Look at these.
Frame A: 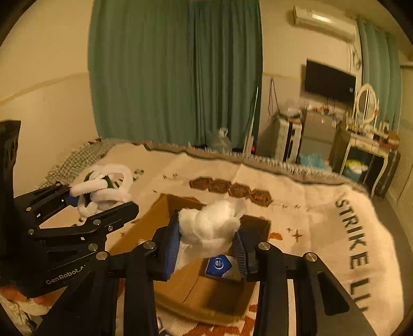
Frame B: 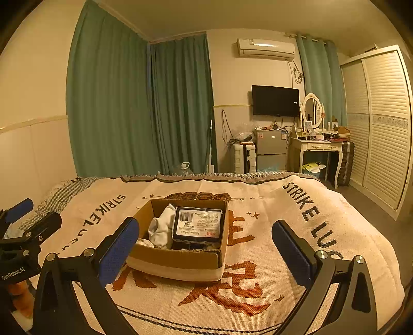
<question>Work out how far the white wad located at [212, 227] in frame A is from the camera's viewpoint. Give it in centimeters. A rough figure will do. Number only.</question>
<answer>10</answer>
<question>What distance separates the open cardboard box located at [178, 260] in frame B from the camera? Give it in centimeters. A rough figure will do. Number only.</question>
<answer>24</answer>
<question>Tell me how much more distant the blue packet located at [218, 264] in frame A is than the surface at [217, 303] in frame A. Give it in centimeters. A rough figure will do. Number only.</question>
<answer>5</answer>
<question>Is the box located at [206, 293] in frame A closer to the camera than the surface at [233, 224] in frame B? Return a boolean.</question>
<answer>True</answer>
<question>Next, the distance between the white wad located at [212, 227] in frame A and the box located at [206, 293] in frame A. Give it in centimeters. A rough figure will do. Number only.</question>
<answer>23</answer>
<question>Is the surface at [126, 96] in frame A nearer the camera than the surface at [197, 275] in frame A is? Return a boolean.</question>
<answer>False</answer>
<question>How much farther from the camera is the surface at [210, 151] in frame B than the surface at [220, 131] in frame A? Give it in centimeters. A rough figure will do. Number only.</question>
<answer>58</answer>
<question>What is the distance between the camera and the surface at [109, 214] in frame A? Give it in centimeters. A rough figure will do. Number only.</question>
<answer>11</answer>
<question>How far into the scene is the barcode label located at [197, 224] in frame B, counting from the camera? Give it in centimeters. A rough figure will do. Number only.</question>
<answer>35</answer>
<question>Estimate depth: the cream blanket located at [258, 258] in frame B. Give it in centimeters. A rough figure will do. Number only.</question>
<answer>31</answer>
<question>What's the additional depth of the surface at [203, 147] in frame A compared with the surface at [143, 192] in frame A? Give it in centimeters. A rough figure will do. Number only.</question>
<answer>186</answer>
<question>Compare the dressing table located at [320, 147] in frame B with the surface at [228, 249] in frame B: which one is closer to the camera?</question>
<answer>surface at [228, 249] in frame B</answer>
